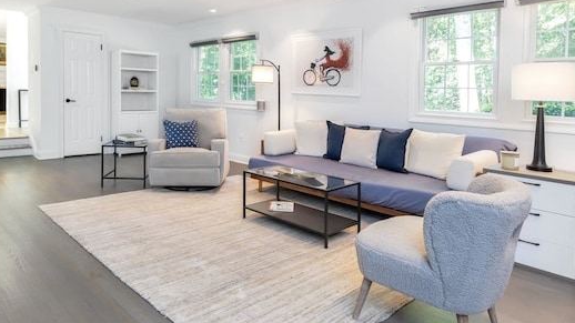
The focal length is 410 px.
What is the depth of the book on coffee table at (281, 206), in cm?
370.9
